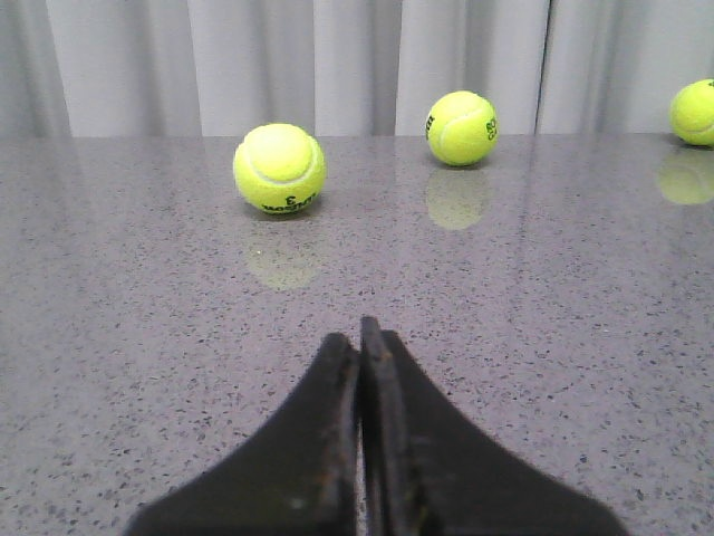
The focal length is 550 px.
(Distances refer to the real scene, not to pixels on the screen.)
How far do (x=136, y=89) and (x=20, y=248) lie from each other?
1.071 feet

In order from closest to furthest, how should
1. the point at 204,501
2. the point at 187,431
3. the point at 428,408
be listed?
the point at 204,501 < the point at 428,408 < the point at 187,431

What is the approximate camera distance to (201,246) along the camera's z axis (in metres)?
0.369

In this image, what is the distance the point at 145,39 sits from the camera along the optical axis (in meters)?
0.625

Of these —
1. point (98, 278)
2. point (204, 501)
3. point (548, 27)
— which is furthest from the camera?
point (548, 27)

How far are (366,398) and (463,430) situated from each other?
33mm

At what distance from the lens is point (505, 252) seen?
13.81 inches

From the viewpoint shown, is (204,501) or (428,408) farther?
(428,408)

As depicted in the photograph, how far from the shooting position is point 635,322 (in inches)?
10.90

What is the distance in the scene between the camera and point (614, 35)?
61.8 cm

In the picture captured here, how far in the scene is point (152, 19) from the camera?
61.4cm

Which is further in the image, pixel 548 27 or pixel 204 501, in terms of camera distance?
pixel 548 27

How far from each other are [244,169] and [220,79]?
0.917ft

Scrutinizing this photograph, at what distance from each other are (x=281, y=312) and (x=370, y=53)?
1.367ft

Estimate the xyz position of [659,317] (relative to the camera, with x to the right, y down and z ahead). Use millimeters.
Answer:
(153, 38, 279)

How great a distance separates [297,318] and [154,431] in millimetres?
92

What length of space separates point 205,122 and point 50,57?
186 millimetres

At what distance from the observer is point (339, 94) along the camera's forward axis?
629mm

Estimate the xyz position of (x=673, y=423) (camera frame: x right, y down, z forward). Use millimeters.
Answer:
(122, 70, 213)

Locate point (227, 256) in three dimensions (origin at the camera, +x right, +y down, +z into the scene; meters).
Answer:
(-0.085, 0.009, 0.354)

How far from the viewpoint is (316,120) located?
2.113 feet

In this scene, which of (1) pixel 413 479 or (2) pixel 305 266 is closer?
(1) pixel 413 479

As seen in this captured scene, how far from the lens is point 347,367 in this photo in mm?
103
